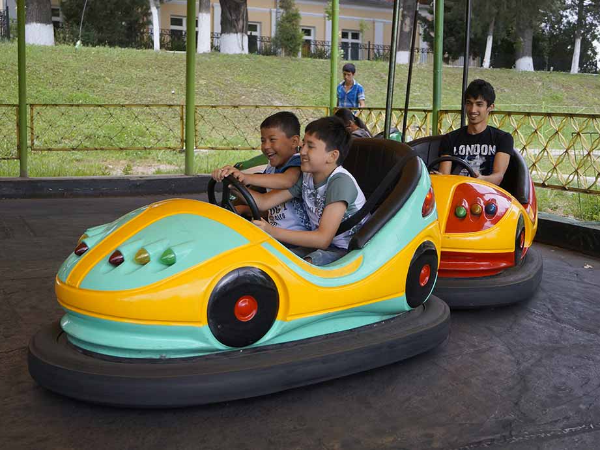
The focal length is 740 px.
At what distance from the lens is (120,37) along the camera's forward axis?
21.3 m

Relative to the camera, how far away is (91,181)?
703cm

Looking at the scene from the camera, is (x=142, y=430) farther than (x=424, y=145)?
No

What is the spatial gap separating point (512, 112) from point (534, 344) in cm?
343

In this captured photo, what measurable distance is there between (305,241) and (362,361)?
0.44 m

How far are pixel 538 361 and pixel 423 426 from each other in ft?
2.46

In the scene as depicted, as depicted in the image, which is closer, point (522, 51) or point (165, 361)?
point (165, 361)

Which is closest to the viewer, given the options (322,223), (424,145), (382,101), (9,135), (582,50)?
(322,223)

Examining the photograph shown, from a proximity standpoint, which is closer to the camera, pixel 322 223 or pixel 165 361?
pixel 165 361

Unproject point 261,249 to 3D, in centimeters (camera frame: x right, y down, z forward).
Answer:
(-11, 7, 218)

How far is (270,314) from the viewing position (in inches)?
86.0

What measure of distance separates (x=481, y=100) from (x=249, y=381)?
225 cm

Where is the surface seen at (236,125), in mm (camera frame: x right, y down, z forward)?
(-1245, -1964, 14620)

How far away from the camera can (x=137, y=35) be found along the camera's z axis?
71.8 feet

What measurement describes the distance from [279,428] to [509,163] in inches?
92.4

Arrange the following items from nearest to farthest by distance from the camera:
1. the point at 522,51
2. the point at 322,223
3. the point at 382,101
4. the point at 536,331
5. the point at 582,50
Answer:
the point at 322,223 < the point at 536,331 < the point at 382,101 < the point at 522,51 < the point at 582,50

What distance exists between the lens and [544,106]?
18055mm

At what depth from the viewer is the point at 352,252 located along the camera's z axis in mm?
2489

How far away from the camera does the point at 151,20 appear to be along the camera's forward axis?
2248 centimetres

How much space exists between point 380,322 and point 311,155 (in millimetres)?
624

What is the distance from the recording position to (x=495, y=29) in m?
24.8

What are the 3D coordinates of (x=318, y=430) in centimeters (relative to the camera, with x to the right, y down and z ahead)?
(5, 57, 205)

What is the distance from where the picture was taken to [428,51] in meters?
26.9
